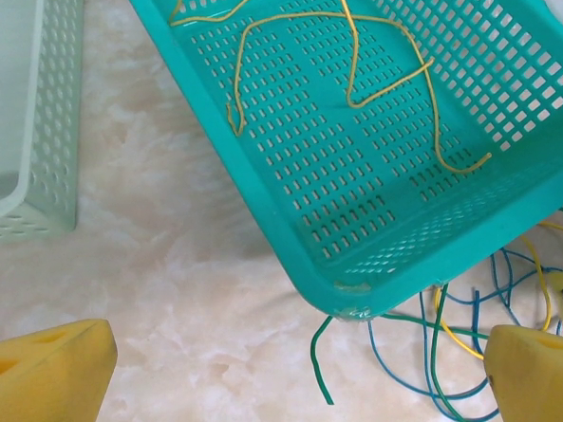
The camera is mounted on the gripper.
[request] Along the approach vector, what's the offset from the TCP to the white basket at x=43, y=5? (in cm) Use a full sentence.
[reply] In the pointing direction, the distance still to close between the jaws and the white basket at x=43, y=5 is 22.4cm.
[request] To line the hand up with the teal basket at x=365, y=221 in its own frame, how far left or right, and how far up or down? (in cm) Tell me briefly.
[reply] Shift 5.3cm to the right and 7.3cm down.
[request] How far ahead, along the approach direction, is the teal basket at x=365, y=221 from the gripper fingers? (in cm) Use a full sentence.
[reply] Ignoring sideways offset, the teal basket at x=365, y=221 is ahead of the fingertips along the tool axis by 19.7cm.
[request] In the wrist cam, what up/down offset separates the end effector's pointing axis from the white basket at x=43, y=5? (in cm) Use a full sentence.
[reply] To line the gripper up with the white basket at x=43, y=5 in its own frame, it must move 8.4cm up.
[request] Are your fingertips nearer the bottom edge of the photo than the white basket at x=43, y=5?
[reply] Yes.
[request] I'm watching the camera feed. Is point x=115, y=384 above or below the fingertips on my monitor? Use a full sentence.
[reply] Point x=115, y=384 appears below the fingertips in the picture.
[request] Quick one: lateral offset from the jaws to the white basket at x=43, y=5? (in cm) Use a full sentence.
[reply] The TCP must translate sideways to align with the white basket at x=43, y=5, by 18.1cm to the left.
